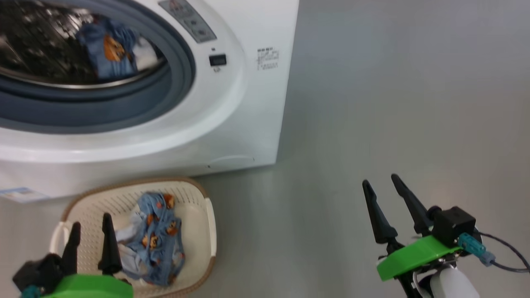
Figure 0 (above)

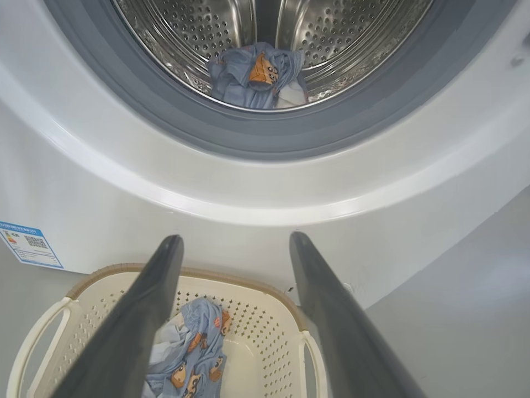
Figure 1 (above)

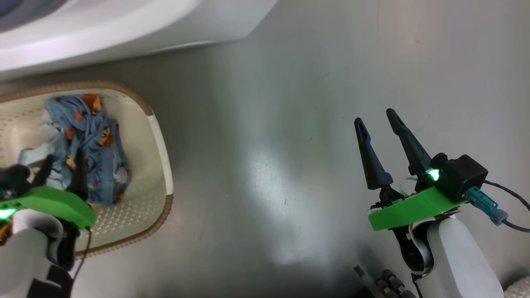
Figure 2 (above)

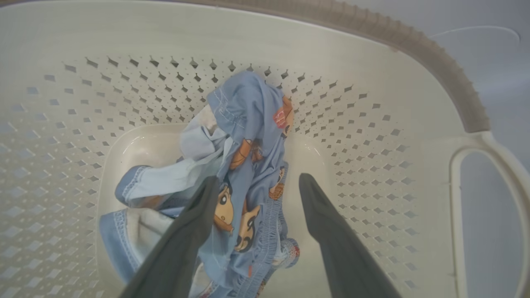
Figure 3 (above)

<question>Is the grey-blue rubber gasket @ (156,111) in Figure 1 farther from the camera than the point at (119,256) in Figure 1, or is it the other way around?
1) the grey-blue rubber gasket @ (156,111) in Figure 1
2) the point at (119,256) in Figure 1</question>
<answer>2)</answer>
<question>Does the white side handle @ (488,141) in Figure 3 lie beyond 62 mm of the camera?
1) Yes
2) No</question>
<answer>1)</answer>
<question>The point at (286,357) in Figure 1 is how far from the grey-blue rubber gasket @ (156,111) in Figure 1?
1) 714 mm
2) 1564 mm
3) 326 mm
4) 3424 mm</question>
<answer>3)</answer>
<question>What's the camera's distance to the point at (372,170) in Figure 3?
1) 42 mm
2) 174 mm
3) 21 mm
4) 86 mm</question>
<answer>2)</answer>
